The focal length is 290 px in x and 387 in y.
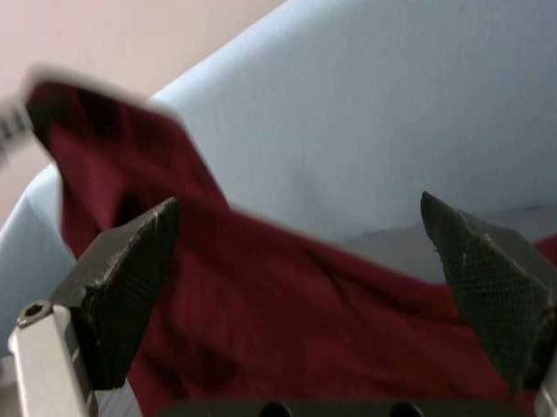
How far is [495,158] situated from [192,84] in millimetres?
603

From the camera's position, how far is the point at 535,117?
0.434 metres

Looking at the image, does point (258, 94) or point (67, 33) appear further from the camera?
point (67, 33)

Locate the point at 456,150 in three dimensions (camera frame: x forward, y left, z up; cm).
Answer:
(49.5, -30.0, 7.3)

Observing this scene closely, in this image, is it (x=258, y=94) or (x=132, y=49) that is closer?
(x=258, y=94)

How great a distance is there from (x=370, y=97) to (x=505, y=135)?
0.689 feet

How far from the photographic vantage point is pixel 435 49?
0.444 metres

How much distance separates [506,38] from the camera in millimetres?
406

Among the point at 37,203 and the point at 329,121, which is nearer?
the point at 329,121

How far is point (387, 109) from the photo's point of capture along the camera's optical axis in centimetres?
51.0

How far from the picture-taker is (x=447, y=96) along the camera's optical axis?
0.465 m

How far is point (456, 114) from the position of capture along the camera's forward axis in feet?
1.548

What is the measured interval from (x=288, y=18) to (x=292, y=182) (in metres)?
0.247

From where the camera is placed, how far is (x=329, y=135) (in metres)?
0.571

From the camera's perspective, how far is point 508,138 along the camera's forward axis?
45.8 cm

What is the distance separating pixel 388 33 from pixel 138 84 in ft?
2.348

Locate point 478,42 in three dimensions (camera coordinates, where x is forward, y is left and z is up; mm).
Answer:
(420, -287, 179)
